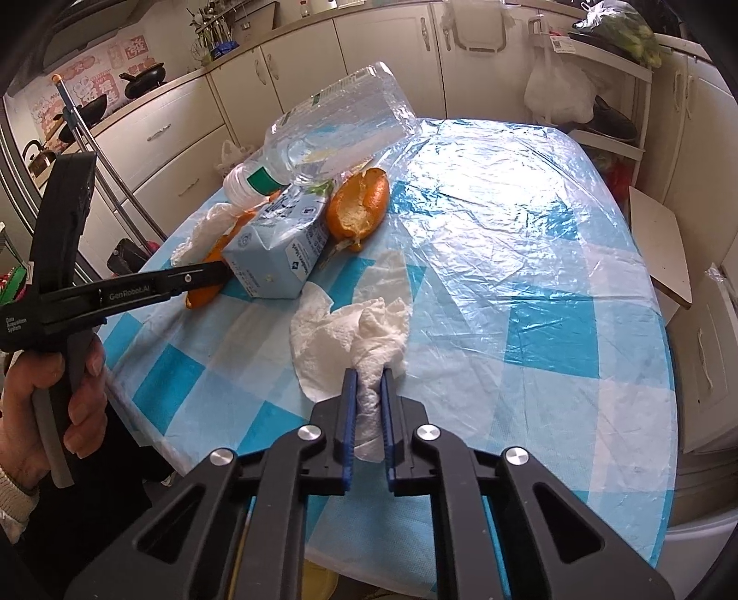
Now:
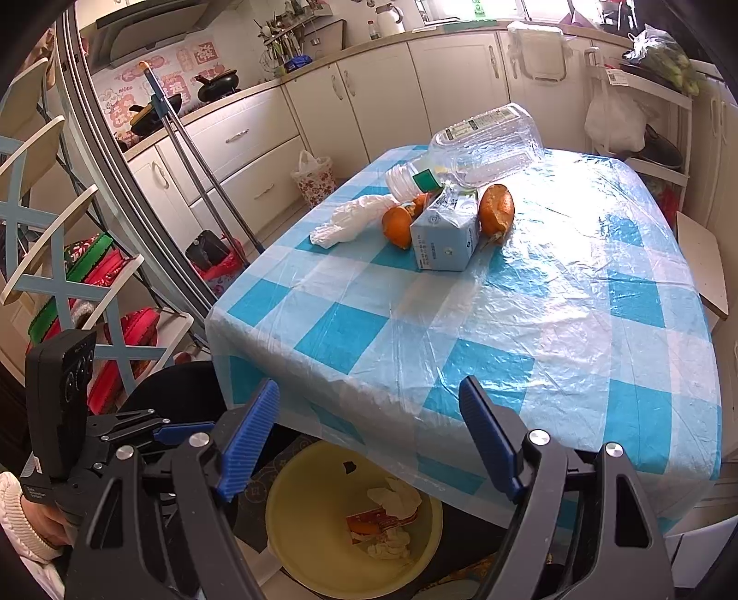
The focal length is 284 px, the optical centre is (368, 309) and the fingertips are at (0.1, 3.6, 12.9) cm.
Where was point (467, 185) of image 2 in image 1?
[320, 177]
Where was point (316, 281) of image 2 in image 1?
[161, 316]
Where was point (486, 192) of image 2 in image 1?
[345, 184]
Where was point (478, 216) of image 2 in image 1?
[320, 222]
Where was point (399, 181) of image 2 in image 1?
[235, 187]
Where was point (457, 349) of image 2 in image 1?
[261, 418]
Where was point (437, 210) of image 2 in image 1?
[258, 223]
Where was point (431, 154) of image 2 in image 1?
[266, 147]
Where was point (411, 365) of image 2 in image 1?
[210, 434]
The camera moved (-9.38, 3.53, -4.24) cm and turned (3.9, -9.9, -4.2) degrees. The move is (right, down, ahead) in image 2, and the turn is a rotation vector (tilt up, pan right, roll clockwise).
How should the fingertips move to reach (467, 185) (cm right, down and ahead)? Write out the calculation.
Same point in image 1: (320, 177)
Lens distortion: too large to triangulate
Estimated depth ≈ 24.4 cm
Right of the camera ≈ 9.6 cm
Down from the camera ≈ -12.0 cm
Offset = (right, down, depth) - fingertips = (9.6, -12.0, 24.4) - (0.1, 3.6, 12.9) = (9.5, -15.6, 11.5) cm
Would closing now pinch that exact spot? no
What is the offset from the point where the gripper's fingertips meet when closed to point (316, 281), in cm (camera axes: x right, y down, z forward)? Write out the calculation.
Same point in image 1: (161, 316)
Lens distortion: too large to triangulate
Estimated depth ≈ 26.8 cm
Right of the camera = (x - centre x) × depth / focal length = (316 - 368) × 26.8 / 284 = -4.9 cm
Down from the camera = (y - centre y) × depth / focal length = (281 - 309) × 26.8 / 284 = -2.6 cm
Offset = (right, down, depth) - fingertips = (-4.9, -2.6, 26.8) - (0.1, 3.6, 12.9) = (-5.0, -6.2, 13.9) cm
Would closing now pinch that exact spot? no
